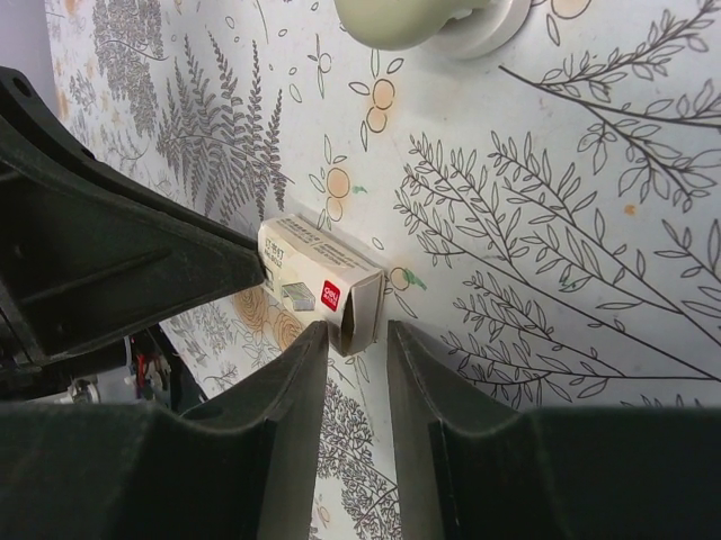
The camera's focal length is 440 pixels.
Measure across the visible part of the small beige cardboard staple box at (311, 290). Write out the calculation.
Physical size ≈ 3.2 cm
Edge pixels: (295, 315), (342, 245)
Size in pixels = √((342 - 295)² + (315 - 245)²) = 84 px
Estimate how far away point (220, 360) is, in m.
0.282
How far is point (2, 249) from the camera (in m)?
0.141
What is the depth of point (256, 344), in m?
0.238
